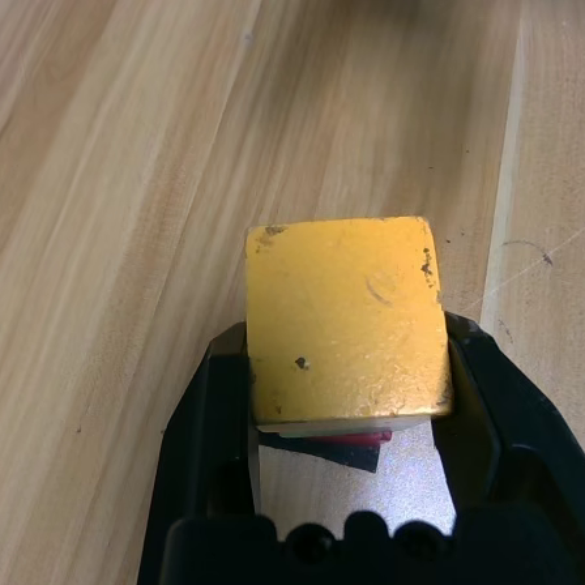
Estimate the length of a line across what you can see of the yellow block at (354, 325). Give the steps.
Real span: about 4.0 cm
Edges: (248, 333), (444, 319)
Span in the image = sqrt((444 - 248)^2 + (333 - 319)^2) = 196 px
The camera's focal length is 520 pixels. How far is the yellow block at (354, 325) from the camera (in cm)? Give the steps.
Distance = focal length * real span / span in the image = 520 * 4.0 / 196 = 10.6 cm
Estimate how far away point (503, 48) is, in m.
0.262
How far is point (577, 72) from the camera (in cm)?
25.6
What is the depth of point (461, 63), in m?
0.260
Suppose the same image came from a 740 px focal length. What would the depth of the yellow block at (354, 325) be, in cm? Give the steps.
Distance = focal length * real span / span in the image = 740 * 4.0 / 196 = 15.1 cm
